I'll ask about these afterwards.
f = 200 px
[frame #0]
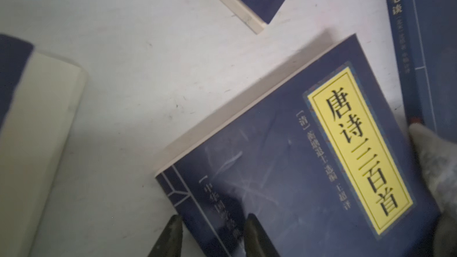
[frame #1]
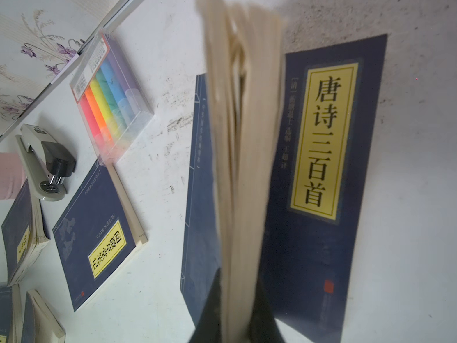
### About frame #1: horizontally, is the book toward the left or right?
left

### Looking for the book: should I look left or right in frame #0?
right

